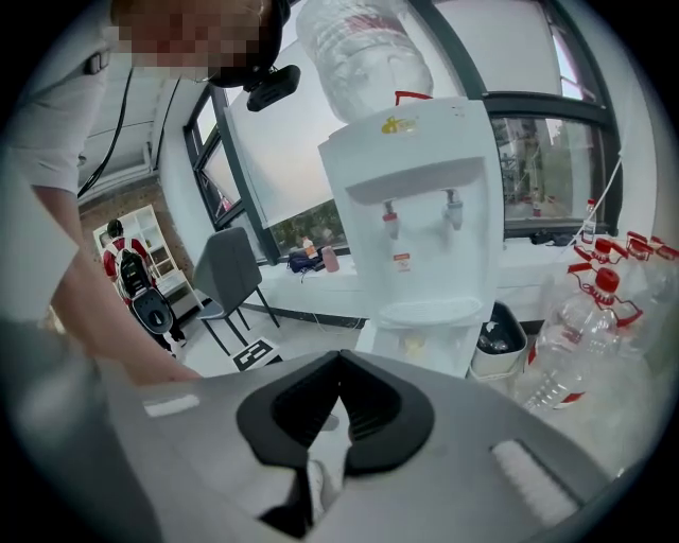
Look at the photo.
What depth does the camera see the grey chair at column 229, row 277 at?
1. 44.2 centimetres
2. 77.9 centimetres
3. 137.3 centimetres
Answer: 2.
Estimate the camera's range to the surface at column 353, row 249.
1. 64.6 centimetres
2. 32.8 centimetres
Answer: 2.
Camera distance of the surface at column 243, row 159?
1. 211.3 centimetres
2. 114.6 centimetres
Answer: 2.
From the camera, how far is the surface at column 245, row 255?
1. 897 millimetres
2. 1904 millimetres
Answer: 1.
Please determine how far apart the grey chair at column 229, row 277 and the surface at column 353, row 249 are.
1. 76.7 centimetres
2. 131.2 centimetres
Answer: 1.
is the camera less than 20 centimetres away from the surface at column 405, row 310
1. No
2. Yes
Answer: 1.
